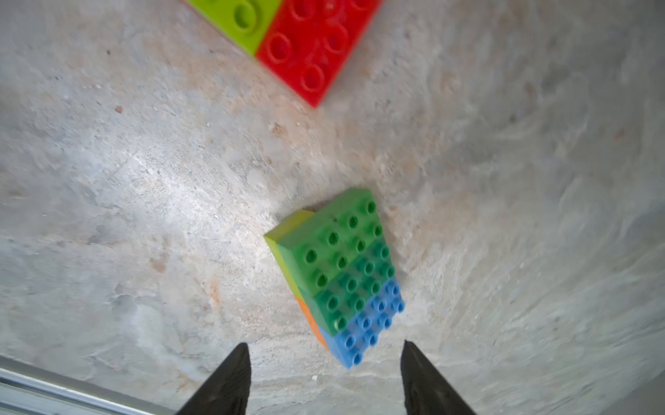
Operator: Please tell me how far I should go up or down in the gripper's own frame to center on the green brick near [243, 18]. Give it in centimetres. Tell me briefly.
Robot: Move 11.4 centimetres up.
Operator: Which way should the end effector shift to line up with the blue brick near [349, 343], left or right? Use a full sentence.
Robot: Horizontally, the blue brick near [349, 343] is offset from the gripper to the right.
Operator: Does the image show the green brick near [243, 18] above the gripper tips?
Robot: Yes.
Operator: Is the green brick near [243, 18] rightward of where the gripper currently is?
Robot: no
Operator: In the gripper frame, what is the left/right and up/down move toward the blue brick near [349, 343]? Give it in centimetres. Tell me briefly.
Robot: Shift 1.8 centimetres right and 5.3 centimetres down.
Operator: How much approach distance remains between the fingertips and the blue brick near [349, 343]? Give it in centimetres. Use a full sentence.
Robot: The gripper's remaining advance to be level with the blue brick near [349, 343] is 4.4 centimetres.
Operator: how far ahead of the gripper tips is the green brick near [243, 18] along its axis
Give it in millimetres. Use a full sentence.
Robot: The axial distance from the jaws to the green brick near [243, 18] is 56 millimetres.
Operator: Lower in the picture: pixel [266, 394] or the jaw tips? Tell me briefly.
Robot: Pixel [266, 394] is lower in the picture.
